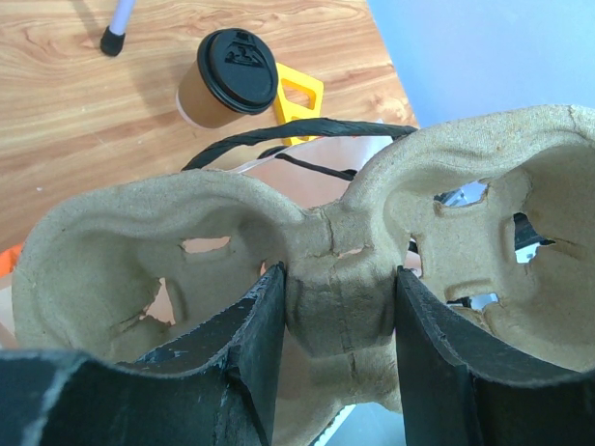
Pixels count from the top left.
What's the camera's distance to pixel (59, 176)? 400 mm
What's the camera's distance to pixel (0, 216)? 367 mm
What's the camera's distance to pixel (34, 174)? 389 mm
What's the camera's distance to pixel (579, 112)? 114 mm
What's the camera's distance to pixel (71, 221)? 139 mm
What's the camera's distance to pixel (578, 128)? 115 mm
